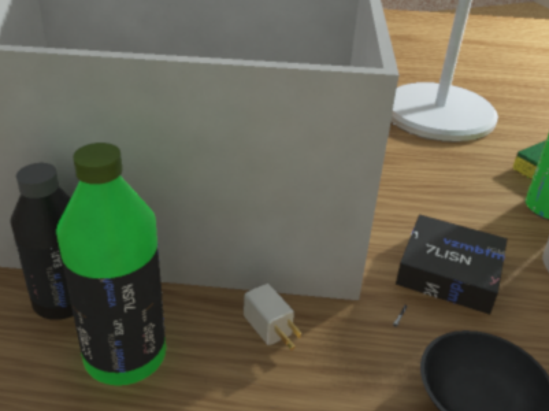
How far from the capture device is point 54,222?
1.494 feet

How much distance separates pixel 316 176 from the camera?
47.1 cm

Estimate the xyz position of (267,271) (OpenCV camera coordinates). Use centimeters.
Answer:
(-0.6, 5.9, 53.5)

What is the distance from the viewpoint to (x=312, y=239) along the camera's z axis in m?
0.509

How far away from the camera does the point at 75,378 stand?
462 mm

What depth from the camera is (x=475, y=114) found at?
0.815 metres

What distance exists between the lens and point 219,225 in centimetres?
50.7

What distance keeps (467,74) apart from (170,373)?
718mm

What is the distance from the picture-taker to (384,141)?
449 millimetres

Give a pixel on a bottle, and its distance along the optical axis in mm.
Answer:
[112,270], 390 mm

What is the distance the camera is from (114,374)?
0.452m

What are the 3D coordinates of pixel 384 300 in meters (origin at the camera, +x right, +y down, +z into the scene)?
(0.099, 0.086, 0.549)

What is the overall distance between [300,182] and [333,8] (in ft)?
0.968

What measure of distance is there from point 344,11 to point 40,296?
0.449 m
